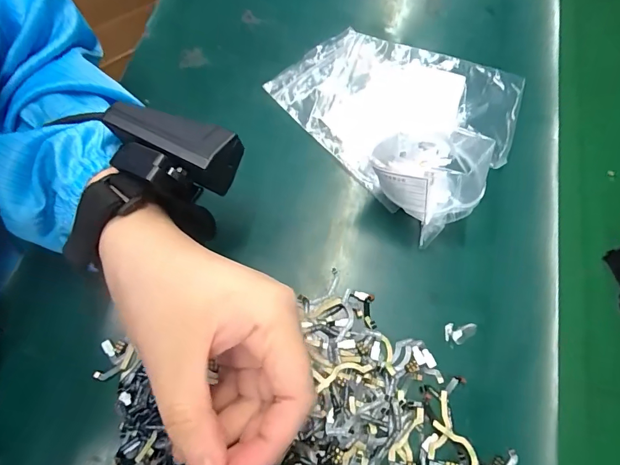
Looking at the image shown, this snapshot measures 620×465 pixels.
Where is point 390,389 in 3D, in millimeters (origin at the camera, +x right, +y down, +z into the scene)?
(48, 93, 242)

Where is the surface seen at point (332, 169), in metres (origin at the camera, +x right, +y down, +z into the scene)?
(0.017, -0.047, 0.307)

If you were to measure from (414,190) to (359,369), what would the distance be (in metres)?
0.112

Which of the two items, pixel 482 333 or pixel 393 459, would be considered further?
pixel 482 333

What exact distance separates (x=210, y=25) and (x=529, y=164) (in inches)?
11.96

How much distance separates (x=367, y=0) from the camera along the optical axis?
38.8cm

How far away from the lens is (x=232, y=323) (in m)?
0.171

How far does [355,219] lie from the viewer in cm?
29.2

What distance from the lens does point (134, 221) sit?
0.200 metres

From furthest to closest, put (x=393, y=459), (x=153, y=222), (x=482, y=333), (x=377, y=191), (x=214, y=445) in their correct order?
(x=377, y=191), (x=482, y=333), (x=393, y=459), (x=153, y=222), (x=214, y=445)

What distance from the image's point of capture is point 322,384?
23.6 cm

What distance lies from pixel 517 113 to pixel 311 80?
16.7 centimetres

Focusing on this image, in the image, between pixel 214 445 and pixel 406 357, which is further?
pixel 406 357

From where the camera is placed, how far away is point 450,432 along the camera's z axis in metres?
0.233

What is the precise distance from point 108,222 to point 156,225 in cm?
2.2

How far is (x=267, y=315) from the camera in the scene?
17.0cm

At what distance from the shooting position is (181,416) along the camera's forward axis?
0.518 feet

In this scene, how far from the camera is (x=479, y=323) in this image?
26.1 cm

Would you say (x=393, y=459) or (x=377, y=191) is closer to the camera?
(x=393, y=459)

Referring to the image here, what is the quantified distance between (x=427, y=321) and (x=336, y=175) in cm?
12.2

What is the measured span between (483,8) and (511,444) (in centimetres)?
35.2

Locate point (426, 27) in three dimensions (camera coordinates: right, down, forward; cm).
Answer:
(10.1, -17.7, 35.4)

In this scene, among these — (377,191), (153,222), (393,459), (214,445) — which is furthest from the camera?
(377,191)
